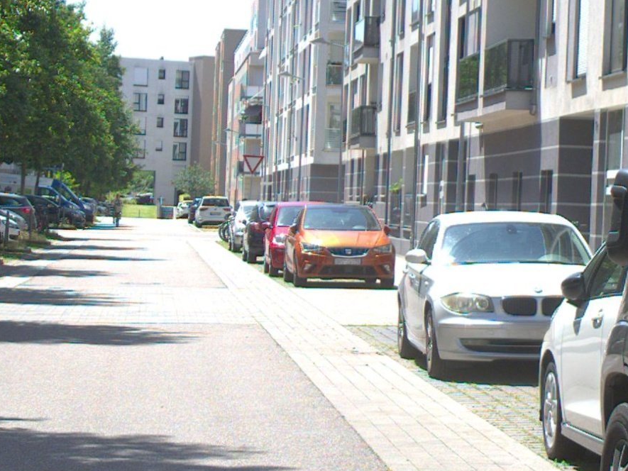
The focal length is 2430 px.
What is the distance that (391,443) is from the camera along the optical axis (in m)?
15.0

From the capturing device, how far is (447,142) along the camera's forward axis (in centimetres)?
6433

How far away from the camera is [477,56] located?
5788 centimetres

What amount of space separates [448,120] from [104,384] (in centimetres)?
4455

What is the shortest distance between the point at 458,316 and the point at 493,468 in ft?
21.6

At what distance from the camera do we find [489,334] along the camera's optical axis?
798 inches

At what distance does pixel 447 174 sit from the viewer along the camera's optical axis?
6440 cm

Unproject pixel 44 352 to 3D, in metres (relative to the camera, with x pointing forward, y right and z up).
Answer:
(22.68, -2.52, -1.08)

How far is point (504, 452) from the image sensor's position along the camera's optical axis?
1473cm

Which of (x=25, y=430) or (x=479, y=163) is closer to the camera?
(x=25, y=430)

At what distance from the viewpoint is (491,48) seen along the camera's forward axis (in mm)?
55270

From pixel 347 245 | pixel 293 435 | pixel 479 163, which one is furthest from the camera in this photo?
pixel 479 163

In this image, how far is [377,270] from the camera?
41.4 meters

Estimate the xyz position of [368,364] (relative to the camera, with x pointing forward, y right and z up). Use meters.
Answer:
(22.14, 0.49, -1.16)

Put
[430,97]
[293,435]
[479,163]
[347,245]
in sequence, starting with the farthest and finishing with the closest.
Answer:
[430,97] > [479,163] > [347,245] > [293,435]

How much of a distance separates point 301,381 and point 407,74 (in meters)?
55.7

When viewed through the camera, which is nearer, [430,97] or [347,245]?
[347,245]

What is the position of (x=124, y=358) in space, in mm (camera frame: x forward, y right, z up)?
(21953, -1712, -1108)

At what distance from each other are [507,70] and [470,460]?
35.1 m

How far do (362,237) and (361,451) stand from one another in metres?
27.1

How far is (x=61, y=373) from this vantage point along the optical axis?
2006cm

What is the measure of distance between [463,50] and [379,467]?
4817cm
